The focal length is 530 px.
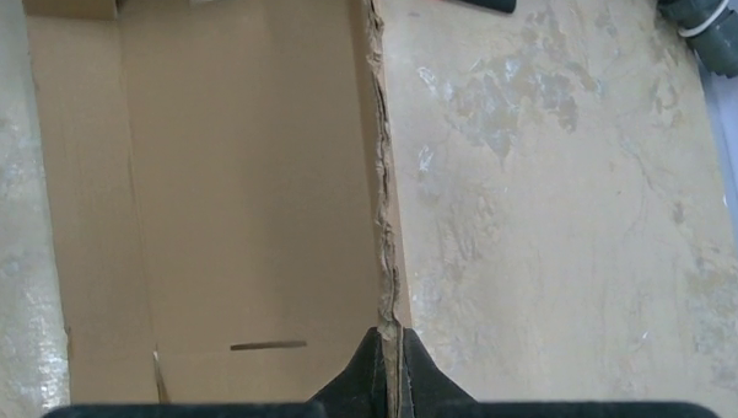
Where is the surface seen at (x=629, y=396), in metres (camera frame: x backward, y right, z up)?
(-0.504, 0.257, -0.185)

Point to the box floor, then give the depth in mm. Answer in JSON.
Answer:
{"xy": [238, 169], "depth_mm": 414}

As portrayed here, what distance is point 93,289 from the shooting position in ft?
1.334

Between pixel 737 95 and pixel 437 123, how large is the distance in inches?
14.39

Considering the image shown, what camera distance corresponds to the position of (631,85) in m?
0.555

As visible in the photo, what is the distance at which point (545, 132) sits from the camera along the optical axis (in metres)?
0.522

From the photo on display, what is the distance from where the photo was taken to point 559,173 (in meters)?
0.519

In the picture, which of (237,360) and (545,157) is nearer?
(237,360)

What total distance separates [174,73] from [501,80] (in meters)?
0.297

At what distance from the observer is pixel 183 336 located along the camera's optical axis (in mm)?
406

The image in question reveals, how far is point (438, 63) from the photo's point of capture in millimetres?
504

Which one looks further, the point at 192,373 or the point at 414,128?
the point at 414,128

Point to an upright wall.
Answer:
(396, 335)

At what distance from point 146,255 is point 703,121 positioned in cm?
58.0

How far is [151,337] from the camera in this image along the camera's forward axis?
40.7 cm

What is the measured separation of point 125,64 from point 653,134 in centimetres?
50.8

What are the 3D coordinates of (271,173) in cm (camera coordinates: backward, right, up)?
(-41.6, -7.4, 2.7)

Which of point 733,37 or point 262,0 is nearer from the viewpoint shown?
point 262,0

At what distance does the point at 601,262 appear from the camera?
516 millimetres
